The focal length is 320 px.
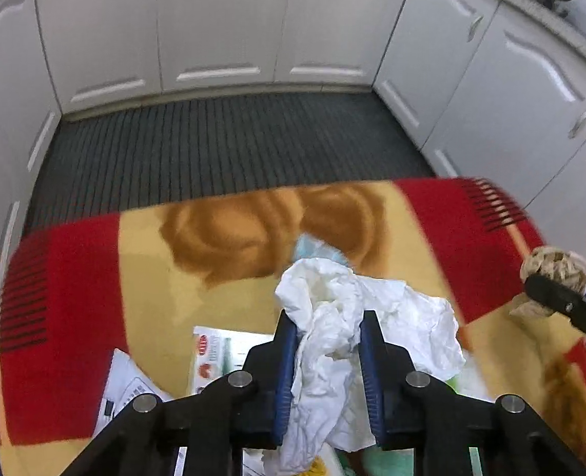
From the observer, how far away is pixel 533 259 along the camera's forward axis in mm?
175

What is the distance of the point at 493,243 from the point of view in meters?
0.284

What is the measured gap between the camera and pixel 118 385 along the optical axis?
144 millimetres

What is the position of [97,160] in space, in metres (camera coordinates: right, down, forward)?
(-0.700, -0.275, 0.944)

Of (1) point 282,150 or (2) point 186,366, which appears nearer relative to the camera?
(2) point 186,366

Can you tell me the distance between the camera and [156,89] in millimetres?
1085

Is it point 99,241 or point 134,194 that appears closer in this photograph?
point 99,241

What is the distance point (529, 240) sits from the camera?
0.977ft

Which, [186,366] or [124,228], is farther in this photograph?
[124,228]

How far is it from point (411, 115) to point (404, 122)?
0.053m

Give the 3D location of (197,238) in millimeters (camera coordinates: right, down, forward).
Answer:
(-76, 0, 246)

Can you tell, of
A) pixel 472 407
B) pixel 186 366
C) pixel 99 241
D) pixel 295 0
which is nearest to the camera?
pixel 472 407

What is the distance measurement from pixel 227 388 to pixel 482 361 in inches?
9.04

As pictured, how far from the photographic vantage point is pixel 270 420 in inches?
2.68

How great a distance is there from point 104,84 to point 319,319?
1.307 metres

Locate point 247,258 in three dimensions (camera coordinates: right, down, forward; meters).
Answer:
(-0.036, 0.015, 0.242)

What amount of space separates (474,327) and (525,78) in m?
0.759

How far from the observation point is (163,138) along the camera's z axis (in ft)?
3.398

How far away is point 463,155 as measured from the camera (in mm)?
890

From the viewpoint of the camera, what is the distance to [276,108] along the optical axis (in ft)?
3.945

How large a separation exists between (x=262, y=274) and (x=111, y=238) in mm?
132

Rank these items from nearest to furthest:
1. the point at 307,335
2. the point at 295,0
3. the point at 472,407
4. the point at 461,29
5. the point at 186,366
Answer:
the point at 472,407
the point at 307,335
the point at 186,366
the point at 461,29
the point at 295,0

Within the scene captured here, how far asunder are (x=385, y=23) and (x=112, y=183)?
3.912 ft
